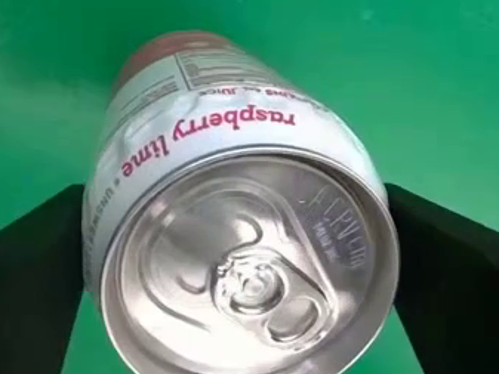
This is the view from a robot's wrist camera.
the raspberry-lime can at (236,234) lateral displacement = 0.3 cm to the left
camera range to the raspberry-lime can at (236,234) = 8.5 cm
